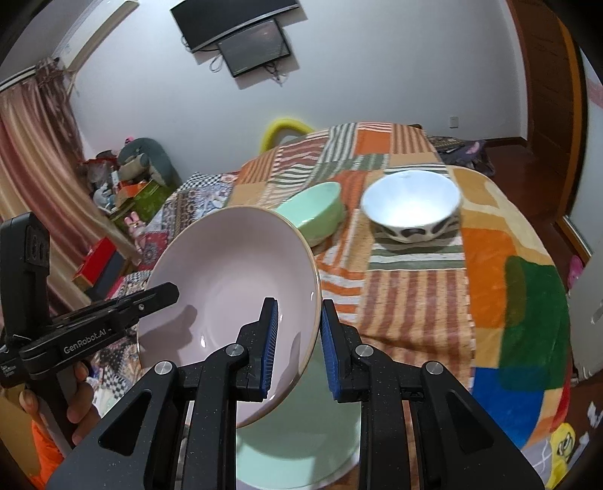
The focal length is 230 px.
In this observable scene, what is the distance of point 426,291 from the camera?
0.23m

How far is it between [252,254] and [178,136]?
172.6 cm

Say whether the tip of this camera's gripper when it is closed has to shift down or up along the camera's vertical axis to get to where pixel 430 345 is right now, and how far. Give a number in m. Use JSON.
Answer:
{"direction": "down", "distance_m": 0.051}

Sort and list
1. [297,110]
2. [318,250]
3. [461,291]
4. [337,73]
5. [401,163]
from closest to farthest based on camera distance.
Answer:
[461,291] < [318,250] < [401,163] < [337,73] < [297,110]

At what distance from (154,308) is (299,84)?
1515 mm

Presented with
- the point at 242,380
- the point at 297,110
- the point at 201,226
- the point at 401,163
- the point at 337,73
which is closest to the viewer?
the point at 242,380

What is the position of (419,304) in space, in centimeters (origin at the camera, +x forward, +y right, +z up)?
(22.4, 13.6, -5.9)

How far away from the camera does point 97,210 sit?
1.29 meters

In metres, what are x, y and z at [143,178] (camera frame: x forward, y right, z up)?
(1.458, -1.165, 0.554)

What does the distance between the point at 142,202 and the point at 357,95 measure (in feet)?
5.26

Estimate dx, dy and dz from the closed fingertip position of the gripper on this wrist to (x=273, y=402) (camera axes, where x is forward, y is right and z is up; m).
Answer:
(-0.029, -0.012, -0.041)

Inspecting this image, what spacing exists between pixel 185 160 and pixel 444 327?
1875mm

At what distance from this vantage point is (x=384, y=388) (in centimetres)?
5.8

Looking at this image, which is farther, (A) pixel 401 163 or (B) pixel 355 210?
(A) pixel 401 163

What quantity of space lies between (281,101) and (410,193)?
4.331ft

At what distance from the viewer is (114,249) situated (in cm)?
92.9

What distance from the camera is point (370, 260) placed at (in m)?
0.30

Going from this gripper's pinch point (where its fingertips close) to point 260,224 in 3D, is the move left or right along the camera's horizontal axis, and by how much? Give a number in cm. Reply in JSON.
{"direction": "left", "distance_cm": 2.6}

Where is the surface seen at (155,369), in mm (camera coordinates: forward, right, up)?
(64, -49, -42)

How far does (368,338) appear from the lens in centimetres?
22.0

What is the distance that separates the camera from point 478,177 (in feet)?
1.06

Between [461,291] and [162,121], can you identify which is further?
[162,121]

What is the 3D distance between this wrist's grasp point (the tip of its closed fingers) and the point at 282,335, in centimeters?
2.7

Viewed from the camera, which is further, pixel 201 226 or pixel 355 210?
pixel 355 210

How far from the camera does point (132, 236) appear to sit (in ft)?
3.09

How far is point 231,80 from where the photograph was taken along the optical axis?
117.1cm

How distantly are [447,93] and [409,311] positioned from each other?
1.74 metres
